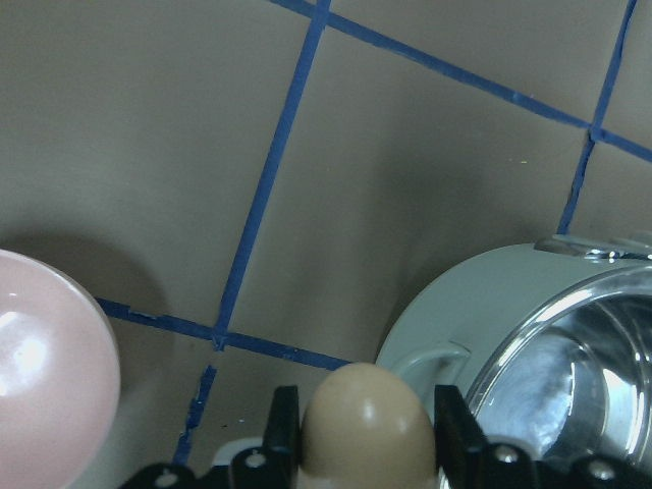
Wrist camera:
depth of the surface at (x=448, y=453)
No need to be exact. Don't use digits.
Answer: One hundred thirty-nine millimetres.
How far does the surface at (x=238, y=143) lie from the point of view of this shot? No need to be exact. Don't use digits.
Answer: Three hundred twenty-six millimetres.
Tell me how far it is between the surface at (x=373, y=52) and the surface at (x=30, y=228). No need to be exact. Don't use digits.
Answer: Two hundred sixty-two millimetres.
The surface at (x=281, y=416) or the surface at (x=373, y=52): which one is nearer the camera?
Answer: The surface at (x=281, y=416).
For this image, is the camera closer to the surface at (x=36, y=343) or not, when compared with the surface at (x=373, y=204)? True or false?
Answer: True.
